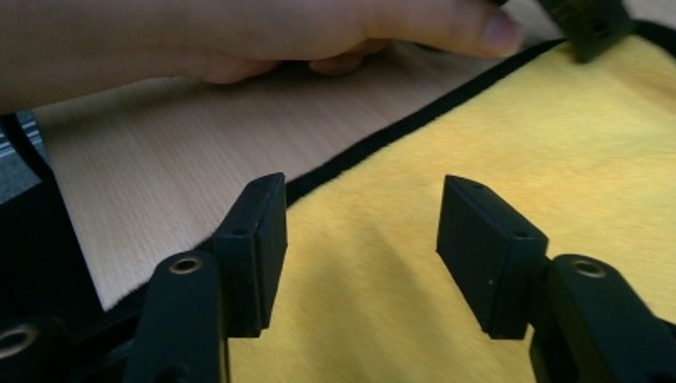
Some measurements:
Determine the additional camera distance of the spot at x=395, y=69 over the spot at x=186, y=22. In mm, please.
52 mm
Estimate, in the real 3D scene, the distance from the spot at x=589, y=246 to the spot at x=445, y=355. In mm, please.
77 mm
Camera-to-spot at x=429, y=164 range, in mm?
172 mm
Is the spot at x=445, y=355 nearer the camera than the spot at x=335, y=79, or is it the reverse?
The spot at x=445, y=355
